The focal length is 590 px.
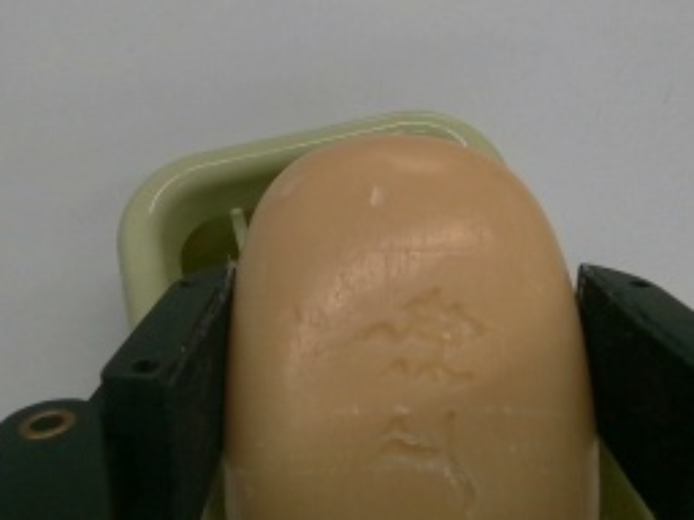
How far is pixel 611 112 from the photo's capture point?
0.605 ft

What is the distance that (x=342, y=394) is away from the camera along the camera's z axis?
0.07 m

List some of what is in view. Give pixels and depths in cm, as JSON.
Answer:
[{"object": "peach-coloured soap bar", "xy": [407, 366], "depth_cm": 7.6}]

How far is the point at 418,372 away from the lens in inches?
2.99

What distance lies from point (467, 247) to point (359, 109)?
0.11 meters

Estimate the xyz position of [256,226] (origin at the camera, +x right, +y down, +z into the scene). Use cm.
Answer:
(-1.5, -0.5, 9.4)

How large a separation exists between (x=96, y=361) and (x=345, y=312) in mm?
86

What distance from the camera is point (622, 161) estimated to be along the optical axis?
0.18 m

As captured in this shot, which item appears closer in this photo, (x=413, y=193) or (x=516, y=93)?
(x=413, y=193)

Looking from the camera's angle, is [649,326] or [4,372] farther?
[4,372]

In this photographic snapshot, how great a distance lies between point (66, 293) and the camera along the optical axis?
147mm

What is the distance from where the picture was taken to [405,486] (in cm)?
7.1

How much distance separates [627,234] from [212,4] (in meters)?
0.15

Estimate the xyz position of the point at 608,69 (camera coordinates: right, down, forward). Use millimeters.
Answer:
(85, -62, 193)

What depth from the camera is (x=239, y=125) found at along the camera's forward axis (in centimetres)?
17.4

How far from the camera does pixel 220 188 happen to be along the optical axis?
0.428ft

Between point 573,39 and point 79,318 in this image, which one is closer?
point 79,318
